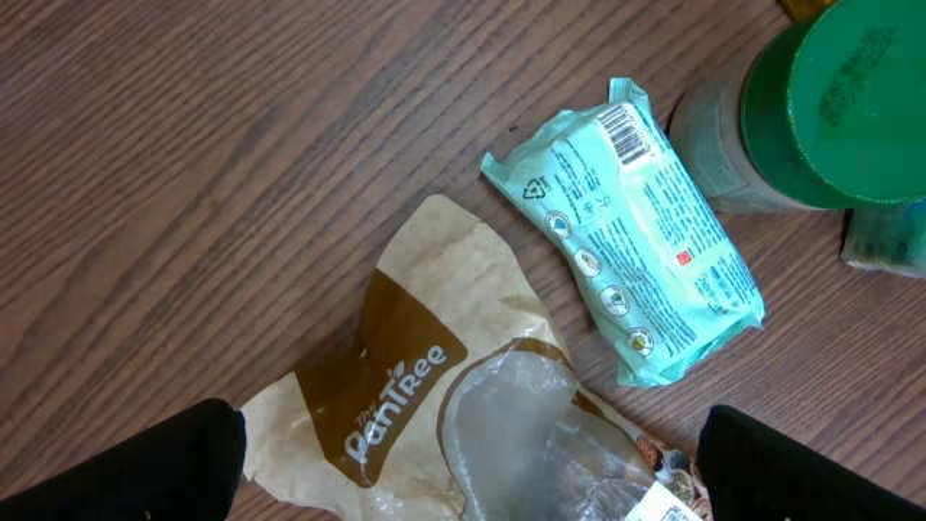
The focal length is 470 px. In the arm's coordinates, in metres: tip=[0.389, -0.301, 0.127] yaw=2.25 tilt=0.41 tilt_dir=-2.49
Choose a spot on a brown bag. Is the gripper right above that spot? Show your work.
Brown bag: at (421, 378)
Spot straight below the gripper: (458, 332)
Offset right in the image ~ -0.015 m
Offset up in the image ~ -0.019 m
Image right, in the arm's axes = (cos(yaw), sin(yaw)) = (cos(2.25), sin(2.25)) = (-0.628, 0.778)
Image up, in the arm's axes = (-sin(yaw), cos(yaw)) = (-0.778, -0.628)
Move = offset right * image right + offset up * image up = -0.015 * (-0.628, 0.778) + (-0.019) * (-0.778, -0.628) = (0.024, 0.000) m
New position = tip + move = (0.389, -0.301) + (0.024, 0.000) = (0.413, -0.301) m
Distance to move = sqrt(0.024**2 + 0.000**2) = 0.024 m
Lined up (within 0.02 m)? 0.024 >= 0.02, so no
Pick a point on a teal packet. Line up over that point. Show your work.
Teal packet: at (622, 239)
Spot straight below the gripper: (458, 332)
Offset right in the image ~ 0.068 m
Offset up in the image ~ 0.039 m
Image right, in the arm's axes = (cos(yaw), sin(yaw)) = (cos(2.25), sin(2.25)) = (-0.628, 0.778)
Image up, in the arm's axes = (-sin(yaw), cos(yaw)) = (-0.778, -0.628)
Move = offset right * image right + offset up * image up = 0.068 * (-0.628, 0.778) + 0.039 * (-0.778, -0.628) = (-0.073, 0.028) m
New position = tip + move = (0.389, -0.301) + (-0.073, 0.028) = (0.316, -0.273) m
Distance to move = sqrt((-0.073)**2 + 0.028**2) = 0.078 m
Lined up before the move (within 0.02 m)? 0.078 >= 0.02, so no
